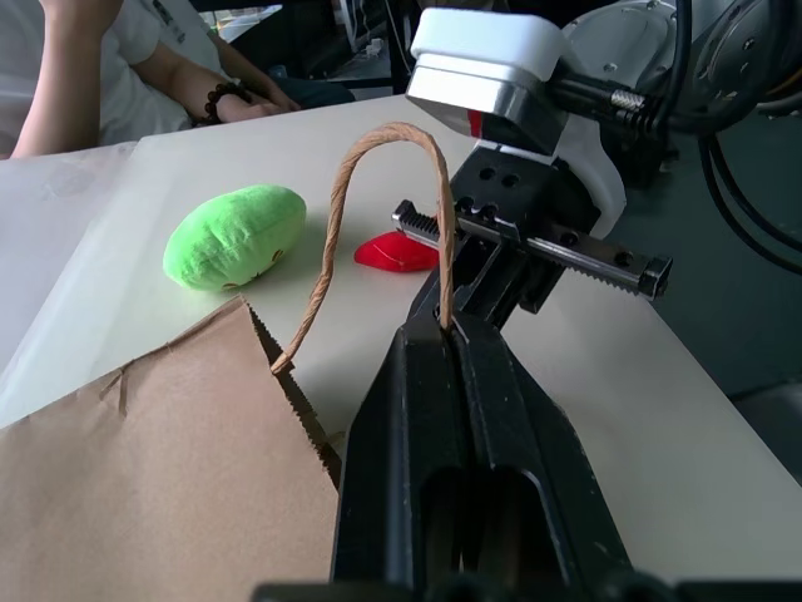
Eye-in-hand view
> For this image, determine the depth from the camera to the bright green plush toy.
~27.8 centimetres
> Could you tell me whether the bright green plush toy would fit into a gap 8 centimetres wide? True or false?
True
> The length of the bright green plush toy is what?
~8.9 centimetres
